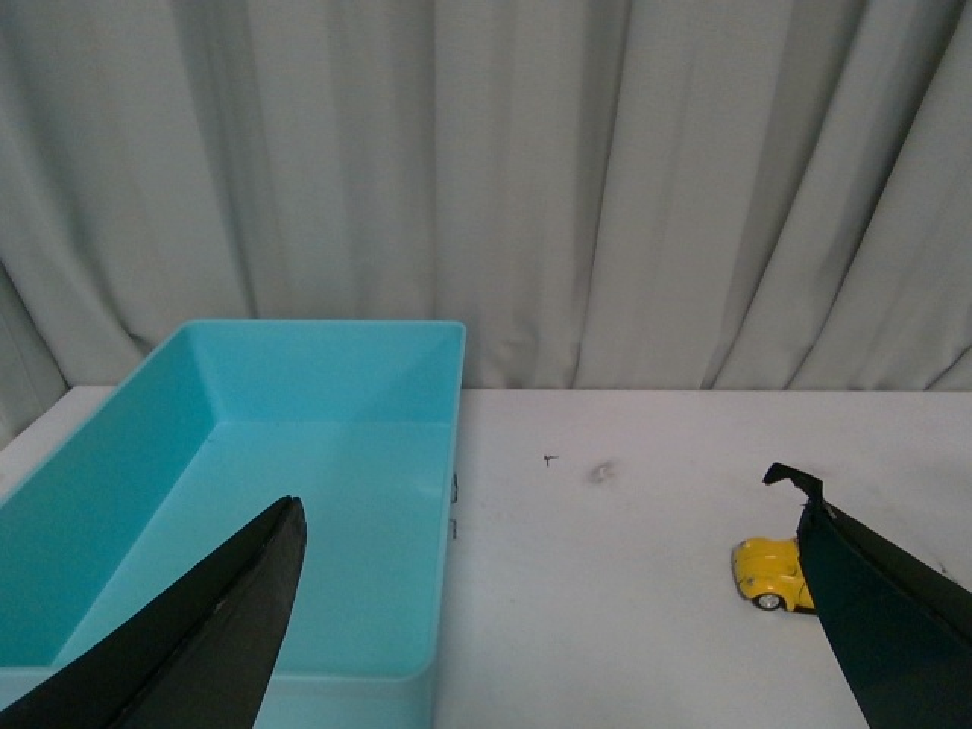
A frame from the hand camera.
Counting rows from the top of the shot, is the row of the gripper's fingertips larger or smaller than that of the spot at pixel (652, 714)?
The row number is smaller for the gripper's fingertips.
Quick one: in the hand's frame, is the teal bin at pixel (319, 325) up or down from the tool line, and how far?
The gripper's vertical error to the teal bin at pixel (319, 325), expressed in its own frame, is 15.0 cm down.
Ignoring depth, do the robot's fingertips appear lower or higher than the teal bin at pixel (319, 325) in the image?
In the image, the robot's fingertips appear lower than the teal bin at pixel (319, 325).
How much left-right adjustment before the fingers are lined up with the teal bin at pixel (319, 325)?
14.7 cm to the left to line up with the teal bin at pixel (319, 325).
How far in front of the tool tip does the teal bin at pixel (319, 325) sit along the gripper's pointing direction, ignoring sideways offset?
38.3 cm forward.
